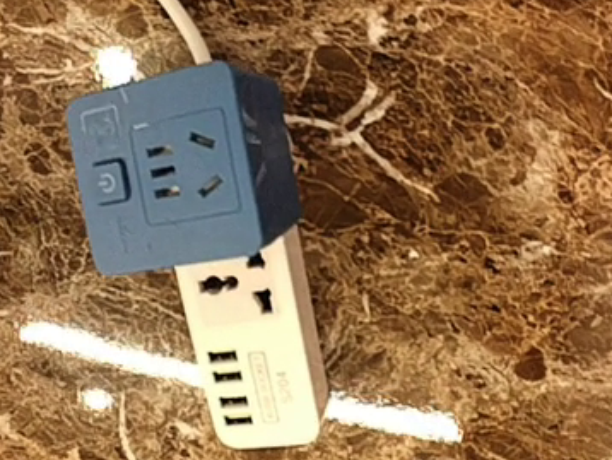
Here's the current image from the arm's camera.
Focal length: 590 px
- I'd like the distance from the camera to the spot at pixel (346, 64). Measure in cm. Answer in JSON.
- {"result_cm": 25}
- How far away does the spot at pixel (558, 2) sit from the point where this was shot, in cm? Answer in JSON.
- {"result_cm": 23}
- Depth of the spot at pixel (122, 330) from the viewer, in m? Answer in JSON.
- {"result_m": 0.29}
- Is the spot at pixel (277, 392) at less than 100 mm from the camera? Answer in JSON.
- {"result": false}
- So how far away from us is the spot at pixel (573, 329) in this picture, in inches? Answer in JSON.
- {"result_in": 10}
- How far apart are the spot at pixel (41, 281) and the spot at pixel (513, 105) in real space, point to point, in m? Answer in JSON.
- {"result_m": 0.25}
